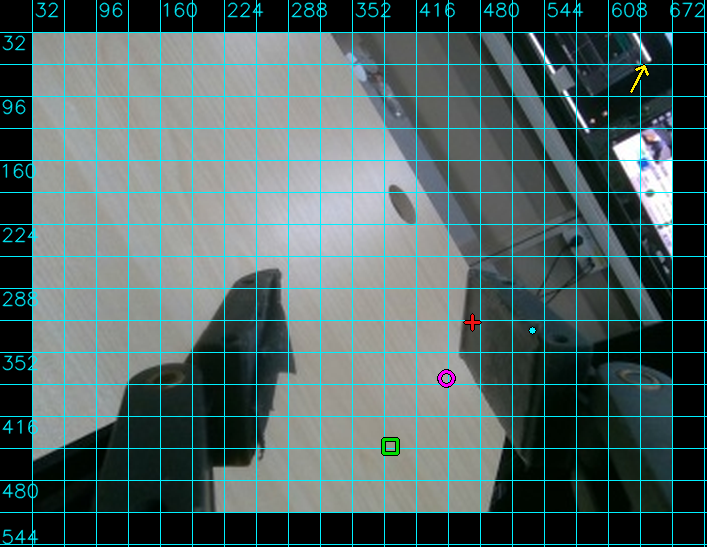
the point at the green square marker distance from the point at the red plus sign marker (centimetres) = 22.5
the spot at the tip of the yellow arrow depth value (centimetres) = 133.9
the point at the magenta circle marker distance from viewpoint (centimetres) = 39.9
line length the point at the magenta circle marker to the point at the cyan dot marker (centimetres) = 33.9
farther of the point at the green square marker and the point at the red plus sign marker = point at the green square marker
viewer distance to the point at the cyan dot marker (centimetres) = 7.5
